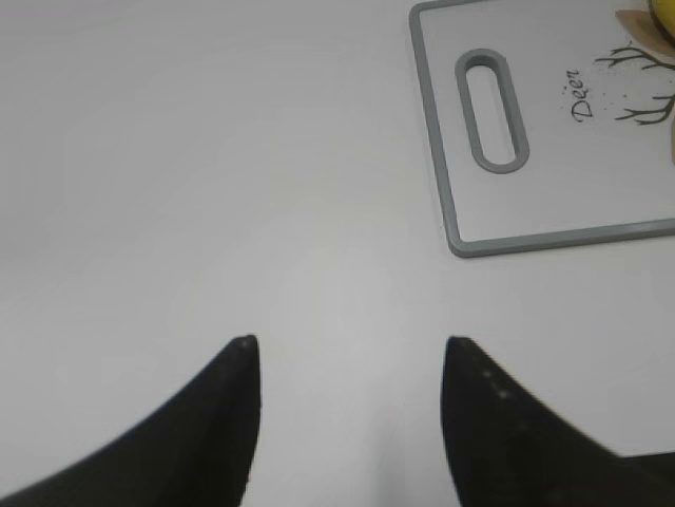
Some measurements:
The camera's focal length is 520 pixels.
(1) what's the side-to-side gap from the fingers to the cutting board near [589, 176]
Reply in plain English.
Solution: From here, 0.168 meters to the right.
(2) Is the cutting board near [589, 176] beyond where the jaws end up after a 0.1 meters advance along their pointing direction?
Solution: yes
